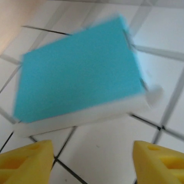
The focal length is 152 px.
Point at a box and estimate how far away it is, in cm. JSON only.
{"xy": [79, 72], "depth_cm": 21.9}
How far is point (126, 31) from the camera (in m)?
0.221
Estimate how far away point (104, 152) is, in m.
0.186
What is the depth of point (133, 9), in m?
0.276
